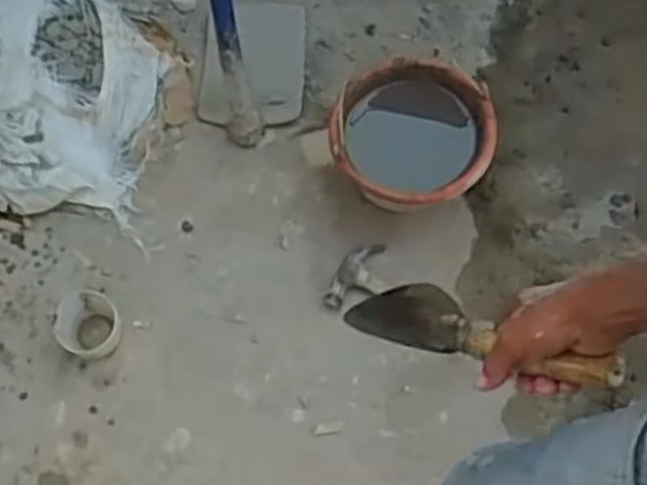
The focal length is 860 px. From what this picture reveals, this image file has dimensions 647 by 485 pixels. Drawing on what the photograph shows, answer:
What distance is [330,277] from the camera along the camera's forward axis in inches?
54.63

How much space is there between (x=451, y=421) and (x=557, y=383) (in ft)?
2.097

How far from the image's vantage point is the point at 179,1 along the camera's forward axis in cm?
159.4

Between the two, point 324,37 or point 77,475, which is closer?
point 77,475

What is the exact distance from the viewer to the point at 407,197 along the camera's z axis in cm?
126.7

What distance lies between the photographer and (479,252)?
4.674 ft

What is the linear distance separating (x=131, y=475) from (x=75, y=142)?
21.38 inches

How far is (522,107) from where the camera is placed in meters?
1.501

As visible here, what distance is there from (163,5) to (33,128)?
380 mm

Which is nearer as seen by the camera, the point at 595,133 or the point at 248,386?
the point at 248,386

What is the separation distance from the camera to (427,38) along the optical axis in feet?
5.049

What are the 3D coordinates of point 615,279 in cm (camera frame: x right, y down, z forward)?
(20.3, 2.6, 61.0)

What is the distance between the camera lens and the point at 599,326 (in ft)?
2.088

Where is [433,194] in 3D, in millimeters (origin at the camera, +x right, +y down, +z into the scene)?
(165, -72, 1290)

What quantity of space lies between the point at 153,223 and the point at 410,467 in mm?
566

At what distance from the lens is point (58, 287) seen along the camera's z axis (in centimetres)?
137.8

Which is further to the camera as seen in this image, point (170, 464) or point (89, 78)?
point (89, 78)

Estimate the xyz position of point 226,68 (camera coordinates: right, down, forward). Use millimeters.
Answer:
(-147, -264, 1283)

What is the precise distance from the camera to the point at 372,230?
141.8 centimetres

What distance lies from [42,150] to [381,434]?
708mm

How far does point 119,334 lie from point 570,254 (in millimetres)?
740
